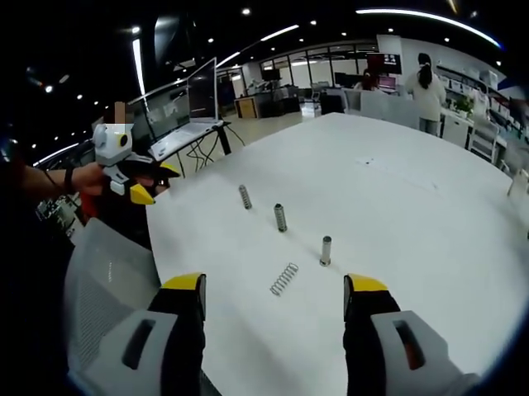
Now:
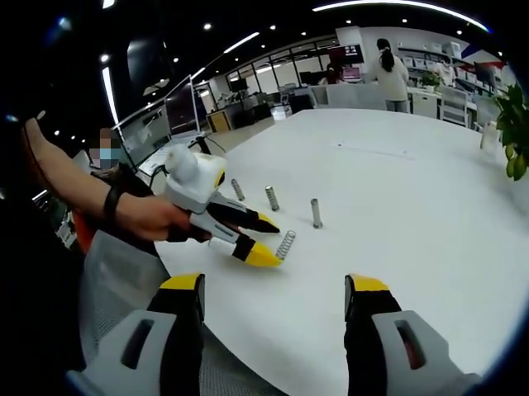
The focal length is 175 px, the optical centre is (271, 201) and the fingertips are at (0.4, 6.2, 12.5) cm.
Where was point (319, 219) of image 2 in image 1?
[328, 257]
